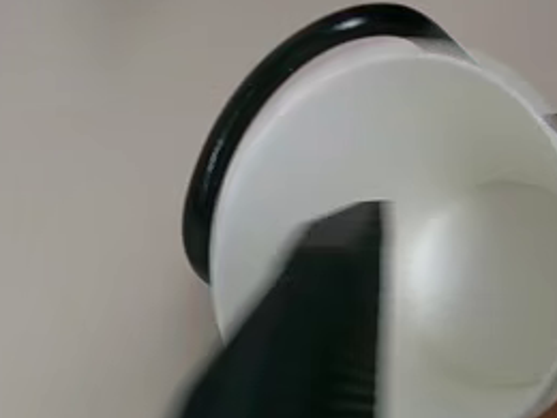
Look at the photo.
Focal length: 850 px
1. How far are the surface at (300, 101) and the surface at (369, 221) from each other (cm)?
Approximately 6.8 cm
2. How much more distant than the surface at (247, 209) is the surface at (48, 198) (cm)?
Approximately 17.8 cm
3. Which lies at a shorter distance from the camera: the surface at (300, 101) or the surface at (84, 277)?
The surface at (300, 101)
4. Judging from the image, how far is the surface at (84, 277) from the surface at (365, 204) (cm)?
Approximately 24.6 cm
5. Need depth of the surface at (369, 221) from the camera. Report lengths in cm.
Approximately 9.3 cm
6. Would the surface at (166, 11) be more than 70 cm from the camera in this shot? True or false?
False
